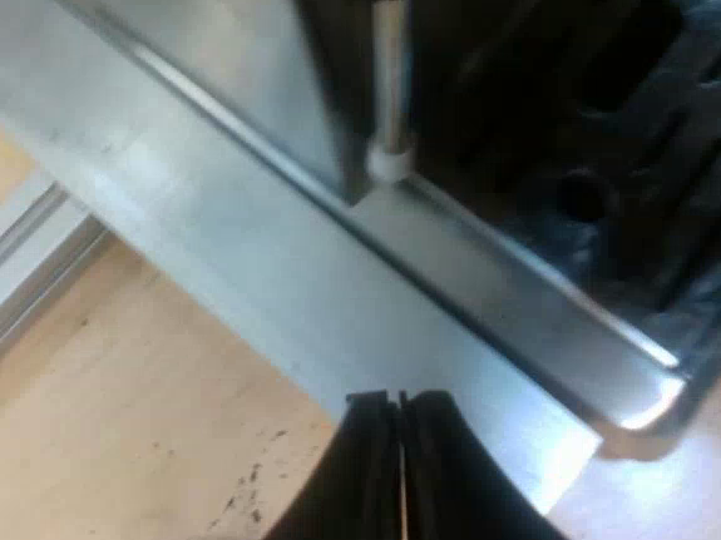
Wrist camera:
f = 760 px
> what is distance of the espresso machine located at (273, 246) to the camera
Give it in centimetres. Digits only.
25.4
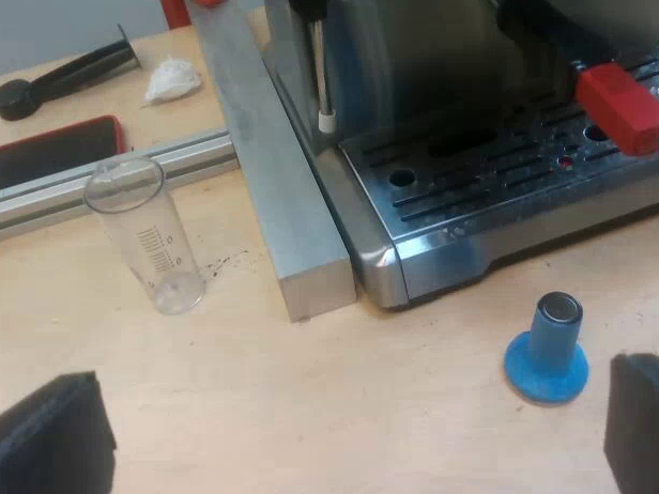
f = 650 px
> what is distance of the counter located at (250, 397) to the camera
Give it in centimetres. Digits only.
43.4
